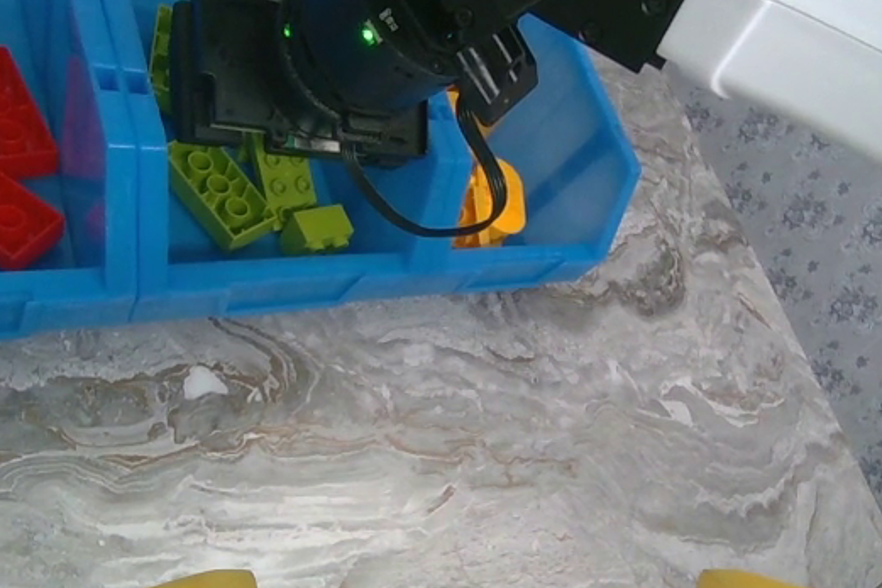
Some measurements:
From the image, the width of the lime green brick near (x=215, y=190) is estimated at 3.7 cm.
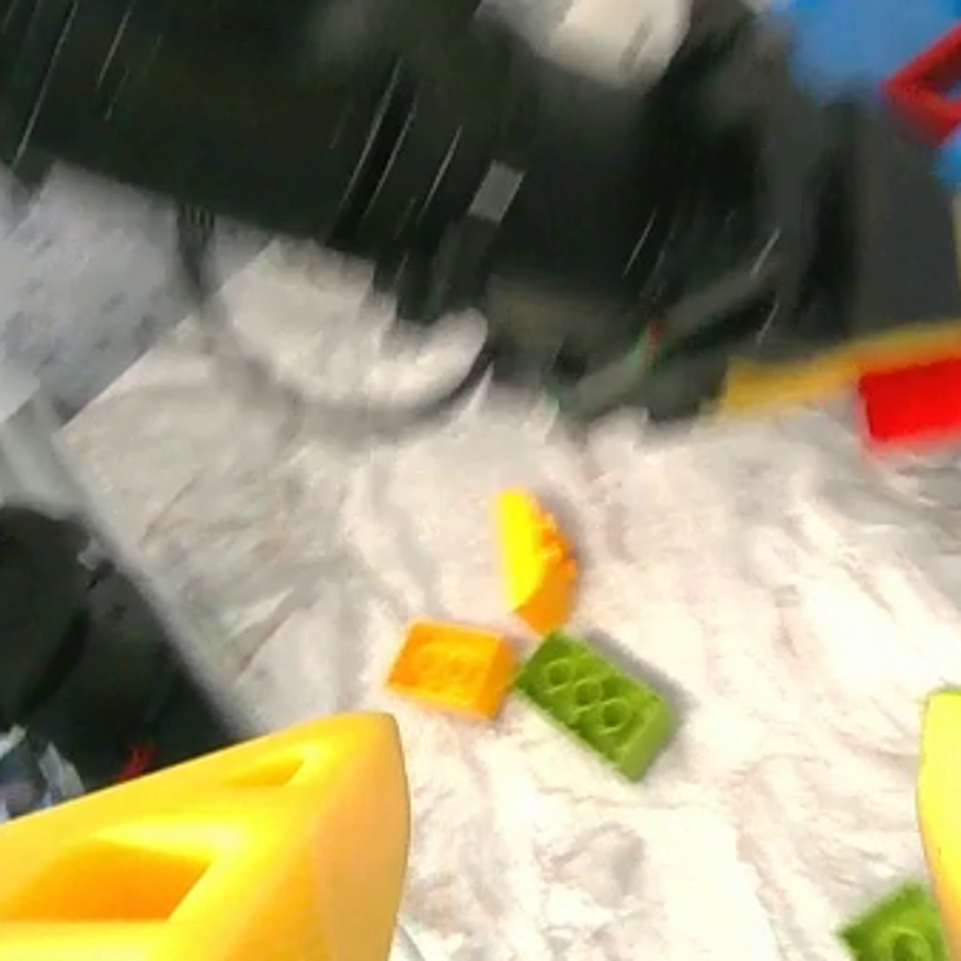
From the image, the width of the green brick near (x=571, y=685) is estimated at 3.0 cm.
